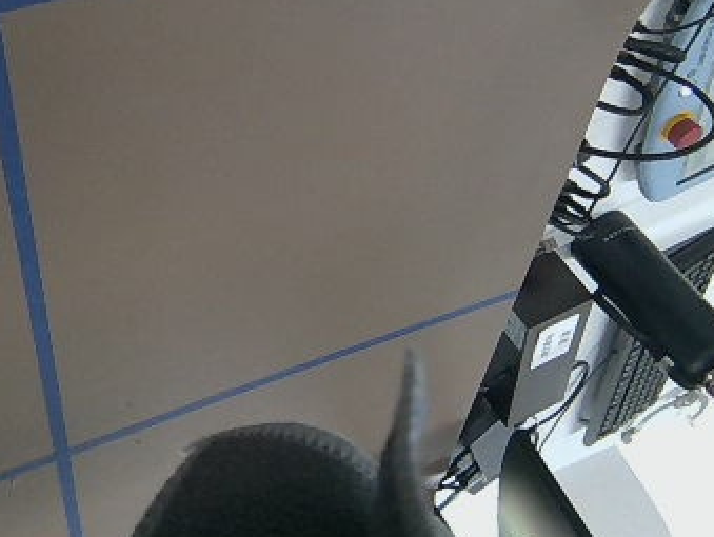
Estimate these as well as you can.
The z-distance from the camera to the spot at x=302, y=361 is 76 cm.
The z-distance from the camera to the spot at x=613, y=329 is 132 cm.
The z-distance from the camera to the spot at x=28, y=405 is 63 cm.
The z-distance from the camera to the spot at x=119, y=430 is 71 cm.
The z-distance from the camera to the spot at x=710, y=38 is 86 cm.
